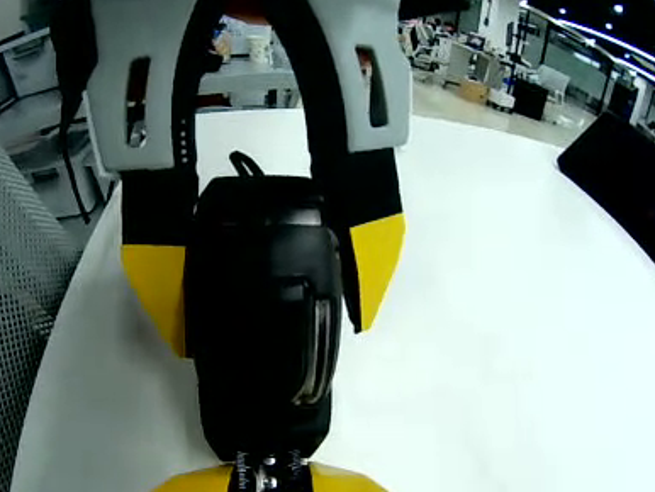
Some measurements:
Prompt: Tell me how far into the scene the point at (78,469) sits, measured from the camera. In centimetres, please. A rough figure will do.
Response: That's 10 cm.

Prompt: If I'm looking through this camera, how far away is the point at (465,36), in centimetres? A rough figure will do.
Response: Close to 389 cm.

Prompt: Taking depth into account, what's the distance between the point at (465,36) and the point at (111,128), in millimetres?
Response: ~5067 mm

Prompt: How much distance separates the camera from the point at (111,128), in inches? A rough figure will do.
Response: About 3 in from the camera.

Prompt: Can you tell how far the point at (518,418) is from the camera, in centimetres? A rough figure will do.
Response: Approximately 15 cm.

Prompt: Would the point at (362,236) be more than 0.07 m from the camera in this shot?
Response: Yes

